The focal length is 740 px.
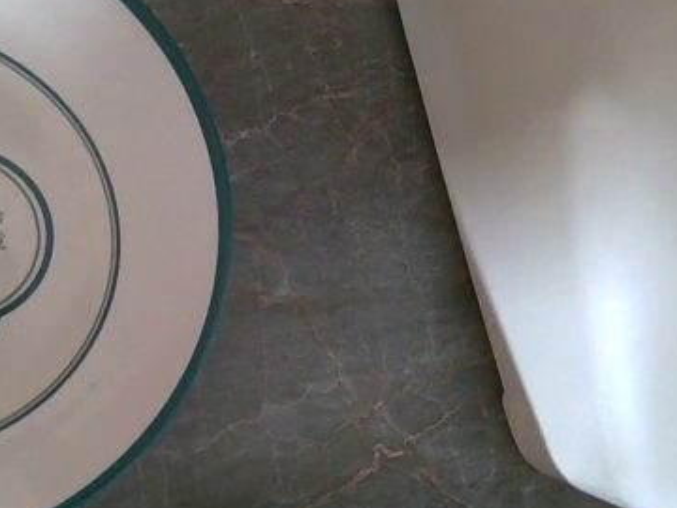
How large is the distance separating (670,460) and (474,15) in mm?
152

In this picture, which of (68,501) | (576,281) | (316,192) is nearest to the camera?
(68,501)

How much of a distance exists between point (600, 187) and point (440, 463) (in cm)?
11.5

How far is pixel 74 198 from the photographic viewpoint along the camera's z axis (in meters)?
0.21

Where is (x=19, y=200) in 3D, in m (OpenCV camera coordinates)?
(-0.090, -0.015, 0.204)

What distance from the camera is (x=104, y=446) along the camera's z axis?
202 mm

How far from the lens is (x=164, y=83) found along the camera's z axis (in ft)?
0.70

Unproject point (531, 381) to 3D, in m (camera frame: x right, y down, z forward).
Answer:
(0.065, 0.043, 0.254)

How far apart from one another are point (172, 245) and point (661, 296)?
0.14 meters

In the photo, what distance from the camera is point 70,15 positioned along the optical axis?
205 millimetres

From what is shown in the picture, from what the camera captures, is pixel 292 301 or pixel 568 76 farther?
pixel 292 301

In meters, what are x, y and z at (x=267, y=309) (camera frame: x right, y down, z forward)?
(-0.023, 0.018, 0.241)

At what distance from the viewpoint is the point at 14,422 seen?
0.20 m

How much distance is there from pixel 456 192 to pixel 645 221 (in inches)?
2.89

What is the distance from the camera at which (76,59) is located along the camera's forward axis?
8.21 inches

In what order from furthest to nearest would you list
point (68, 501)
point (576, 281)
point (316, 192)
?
1. point (316, 192)
2. point (576, 281)
3. point (68, 501)

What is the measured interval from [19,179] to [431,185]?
14.0cm

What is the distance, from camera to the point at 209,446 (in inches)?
9.06

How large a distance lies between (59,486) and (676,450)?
18.2 centimetres

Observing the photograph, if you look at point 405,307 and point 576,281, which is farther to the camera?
point 405,307

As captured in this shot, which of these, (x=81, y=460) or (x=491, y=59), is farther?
(x=491, y=59)

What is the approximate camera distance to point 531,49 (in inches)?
8.82

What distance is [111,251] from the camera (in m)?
0.21
